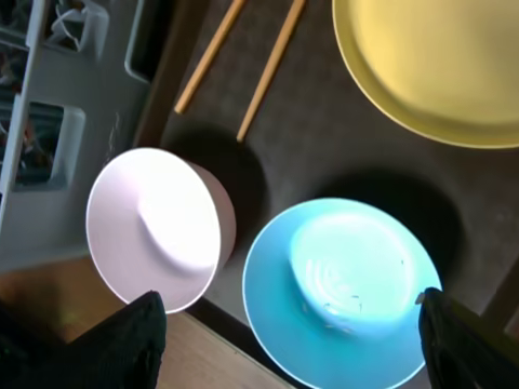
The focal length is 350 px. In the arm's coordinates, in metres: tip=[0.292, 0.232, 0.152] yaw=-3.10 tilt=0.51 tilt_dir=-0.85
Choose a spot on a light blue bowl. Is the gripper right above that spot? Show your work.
Light blue bowl: at (337, 292)
Where the gripper would land: (360, 236)
Offset right in the image ≈ -0.016 m
Offset up in the image ≈ -0.042 m
Image right, in the arm's axes = (cos(yaw), sin(yaw)) = (cos(-3.10), sin(-3.10)) = (-0.999, -0.042)
Image up, in the arm's axes = (-sin(yaw), cos(yaw)) = (0.042, -0.999)
Move = offset right * image right + offset up * image up = -0.016 * (-0.999, -0.042) + (-0.042) * (0.042, -0.999) = (0.014, 0.043) m
Target = tip + move = (0.292, 0.232) + (0.014, 0.043) = (0.306, 0.275) m
Length of the move = sqrt(0.014^2 + 0.043^2) = 0.045 m
Lined up (within 0.02 m)? 0.045 >= 0.02, so no
